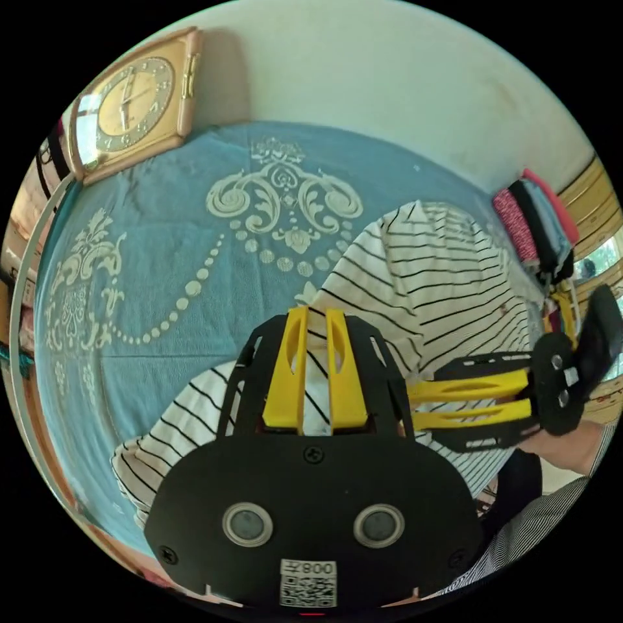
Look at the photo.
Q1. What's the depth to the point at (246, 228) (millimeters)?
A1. ~230 millimeters

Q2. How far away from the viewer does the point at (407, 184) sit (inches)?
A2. ~13.6 inches

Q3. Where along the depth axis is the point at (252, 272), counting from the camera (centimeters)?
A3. ~21.8 centimeters

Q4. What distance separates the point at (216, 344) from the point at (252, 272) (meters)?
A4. ~0.098 meters

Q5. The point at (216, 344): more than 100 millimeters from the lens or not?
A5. yes

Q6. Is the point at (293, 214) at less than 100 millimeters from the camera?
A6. no

